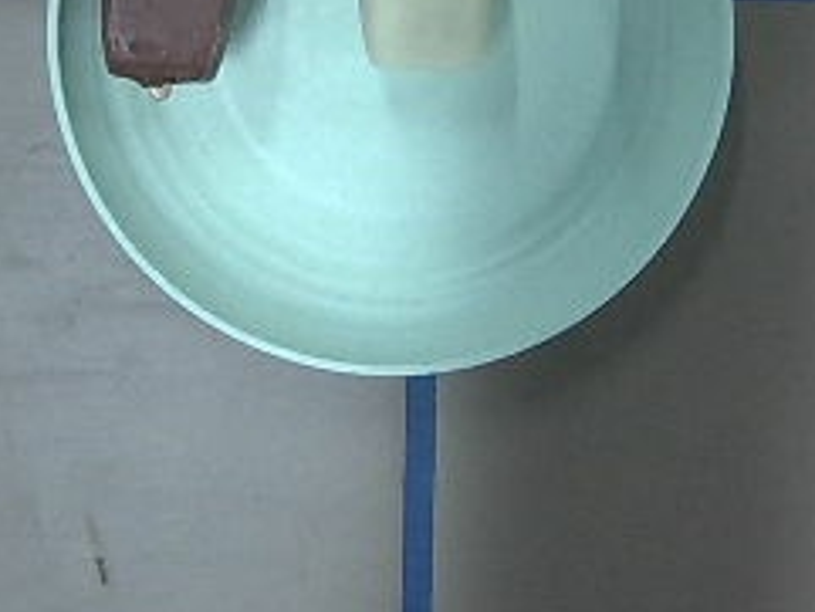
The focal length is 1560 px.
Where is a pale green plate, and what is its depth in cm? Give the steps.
Position in the image: (363, 218)
Endpoints: (49, 35), (732, 35)
Size in pixels = 732 - 49 = 683 px
Real size: about 20.0 cm
Distance from the camera = focal length * real size / size in pixels = 1560 * 20.0 / 683 = 45.7 cm
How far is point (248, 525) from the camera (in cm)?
50.7
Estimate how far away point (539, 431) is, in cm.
50.0
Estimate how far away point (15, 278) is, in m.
0.49
